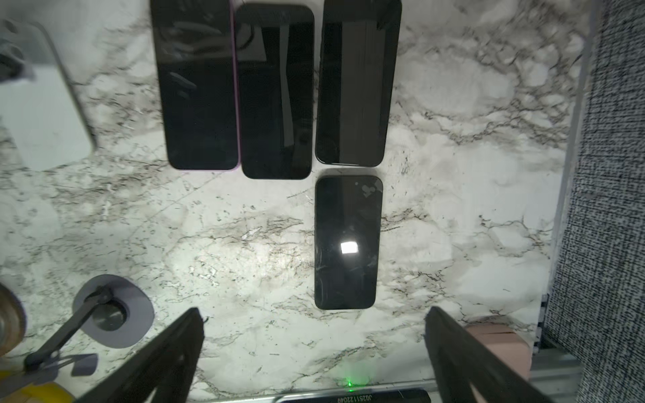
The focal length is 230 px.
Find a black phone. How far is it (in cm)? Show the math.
Position in the image: (361, 24)
Edge pixels: (319, 78), (392, 84)
Apparent size = sqrt((392 - 319)^2 + (84 - 78)^2) = 73 px
True size: about 7.0 cm
Distance from the camera = focal length * true size / apparent size = 230 * 7.0 / 73 = 22.1 cm
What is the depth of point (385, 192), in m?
0.246
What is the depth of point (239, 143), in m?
0.220
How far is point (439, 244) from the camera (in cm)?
26.1
